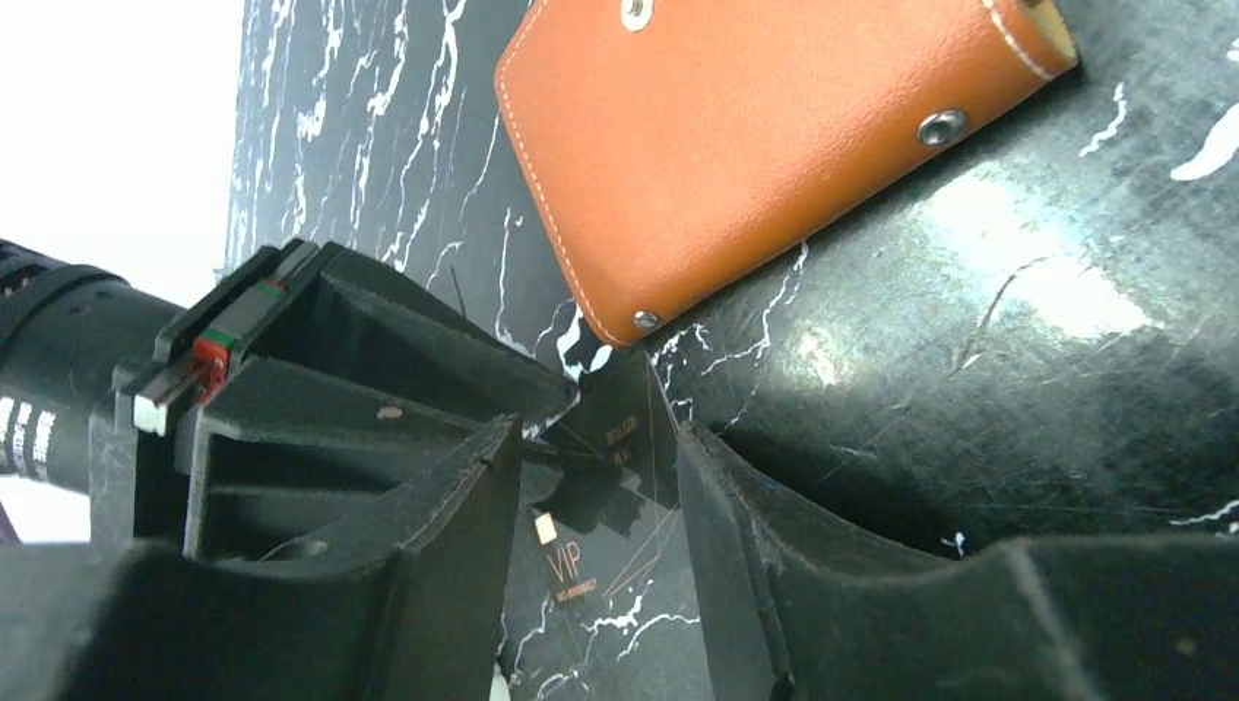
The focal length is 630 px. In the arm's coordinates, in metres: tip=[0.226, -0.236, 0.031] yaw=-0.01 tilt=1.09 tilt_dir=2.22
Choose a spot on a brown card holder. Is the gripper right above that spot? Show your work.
Brown card holder: at (712, 120)
Going straight down, the gripper lands at: (658, 420)
Gap right in the picture ≈ 0.034 m
Gap up in the picture ≈ 0.064 m
Picture right, in the arm's axes = (cos(yaw), sin(yaw)) = (cos(-0.01), sin(-0.01)) = (1.000, -0.010)
Picture up, in the arm's axes = (-sin(yaw), cos(yaw)) = (0.010, 1.000)
Move = gap right × picture right + gap up × picture up = 0.034 × (1.000, -0.010) + 0.064 × (0.010, 1.000) = (0.035, 0.064) m
Target = tip + move = (0.226, -0.236) + (0.035, 0.064) = (0.261, -0.172) m
Distance to move = √(0.035² + 0.064²) = 0.073 m
Lined up (within 0.02 m)? 0.073 ≥ 0.02, so no
